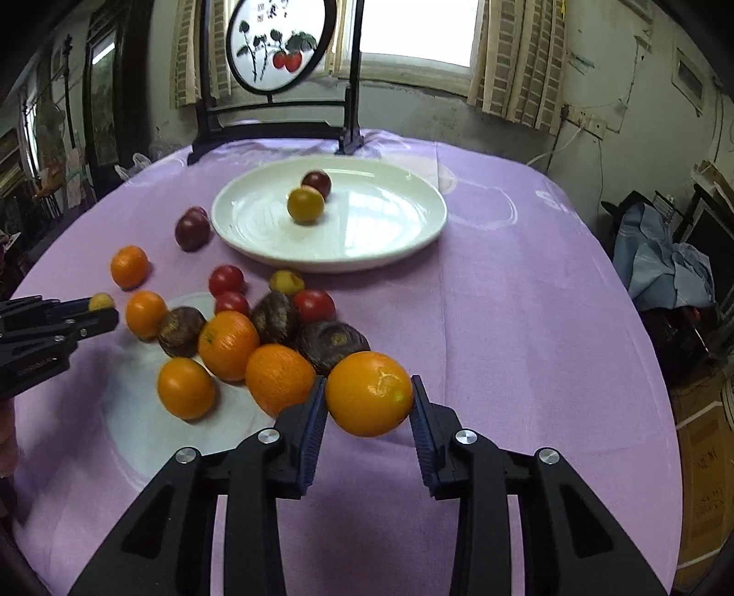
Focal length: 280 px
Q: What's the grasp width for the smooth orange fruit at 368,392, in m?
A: ~0.034 m
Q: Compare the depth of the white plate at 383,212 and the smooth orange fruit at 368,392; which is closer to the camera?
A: the smooth orange fruit
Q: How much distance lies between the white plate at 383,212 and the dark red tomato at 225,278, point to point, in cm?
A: ~19.4 cm
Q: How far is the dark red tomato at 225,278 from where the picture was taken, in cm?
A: ~19.9 cm
